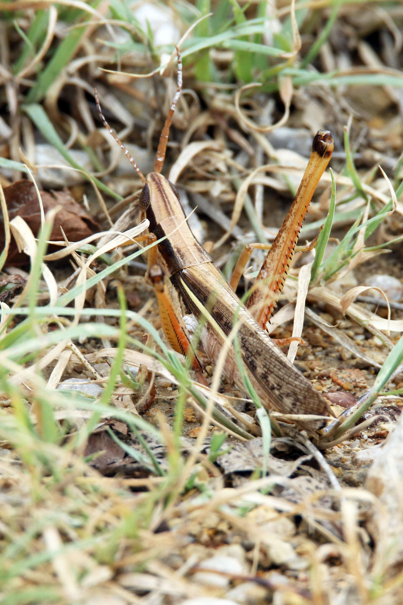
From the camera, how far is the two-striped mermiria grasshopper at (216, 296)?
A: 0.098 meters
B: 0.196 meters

A: 0.098 meters

